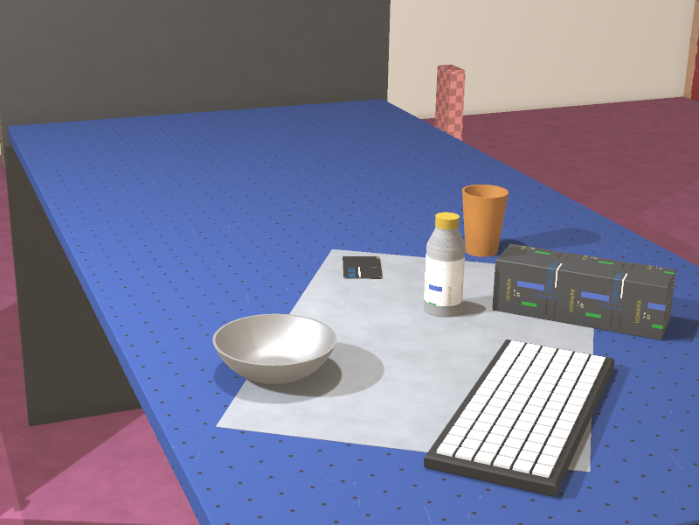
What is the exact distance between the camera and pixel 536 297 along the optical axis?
1.46m

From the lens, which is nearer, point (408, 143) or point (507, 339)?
point (507, 339)

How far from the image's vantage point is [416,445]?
3.816 feet

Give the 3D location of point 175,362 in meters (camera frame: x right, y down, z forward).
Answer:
(-0.202, 0.116, 1.333)

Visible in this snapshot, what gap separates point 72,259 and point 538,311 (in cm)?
68.2

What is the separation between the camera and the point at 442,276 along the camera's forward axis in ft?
4.76

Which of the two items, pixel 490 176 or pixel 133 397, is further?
pixel 133 397

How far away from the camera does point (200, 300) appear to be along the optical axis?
150.7 centimetres

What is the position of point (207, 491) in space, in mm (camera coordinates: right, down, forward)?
(-133, 214, 1078)

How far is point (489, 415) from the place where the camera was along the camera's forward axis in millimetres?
1191

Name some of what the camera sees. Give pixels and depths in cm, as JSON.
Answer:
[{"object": "bottle", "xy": [445, 268], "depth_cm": 144.6}, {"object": "keyboard", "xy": [523, 417], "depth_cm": 118.7}]

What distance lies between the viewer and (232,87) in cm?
249.5

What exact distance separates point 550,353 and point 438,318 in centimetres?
17.9

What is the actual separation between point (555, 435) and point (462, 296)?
0.36 meters

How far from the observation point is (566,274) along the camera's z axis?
1.44m

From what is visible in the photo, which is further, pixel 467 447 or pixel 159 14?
pixel 159 14

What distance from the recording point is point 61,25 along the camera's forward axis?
2.32 meters

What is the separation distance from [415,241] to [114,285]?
18.14 inches
